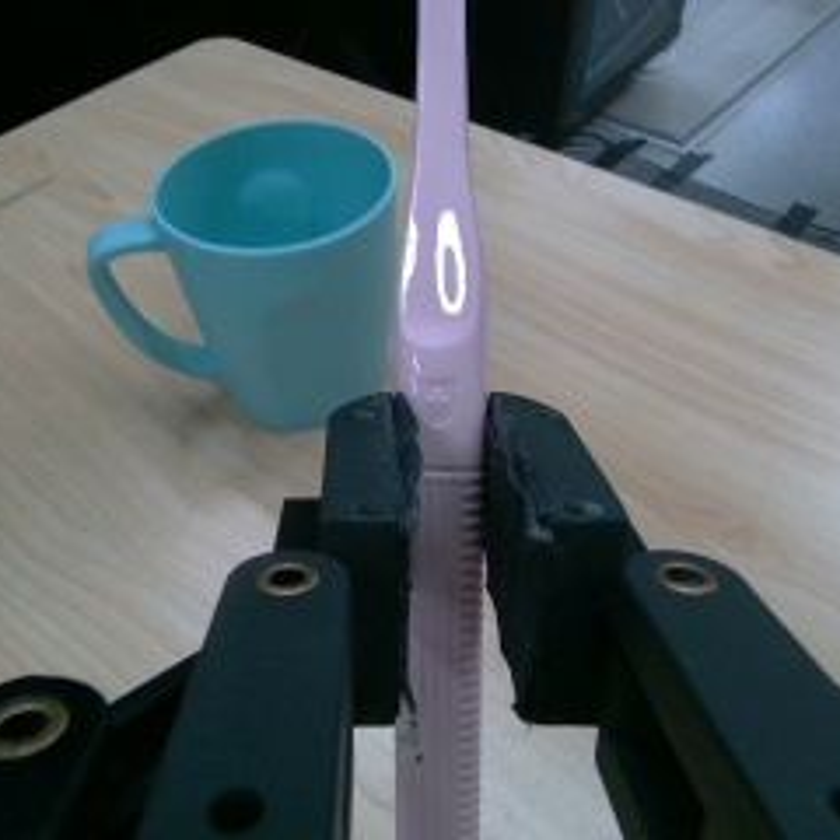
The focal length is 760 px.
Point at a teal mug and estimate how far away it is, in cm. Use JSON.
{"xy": [271, 222], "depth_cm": 32.1}
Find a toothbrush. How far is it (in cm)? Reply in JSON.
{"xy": [439, 302], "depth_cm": 9.4}
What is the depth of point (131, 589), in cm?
27.9
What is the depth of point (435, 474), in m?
0.097
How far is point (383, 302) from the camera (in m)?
0.293
